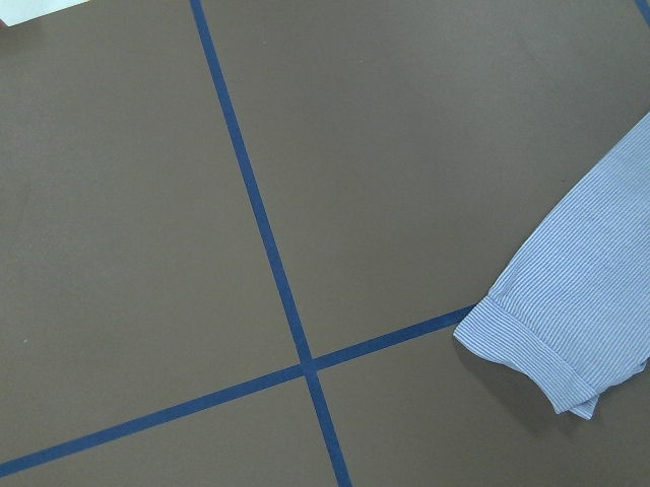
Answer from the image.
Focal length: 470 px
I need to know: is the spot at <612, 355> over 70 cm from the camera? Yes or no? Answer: No.
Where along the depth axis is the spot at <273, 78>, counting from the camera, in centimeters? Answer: Approximately 43.5 cm.
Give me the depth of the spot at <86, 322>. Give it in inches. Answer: Approximately 15.5 in.
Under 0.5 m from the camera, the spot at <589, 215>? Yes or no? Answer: Yes.
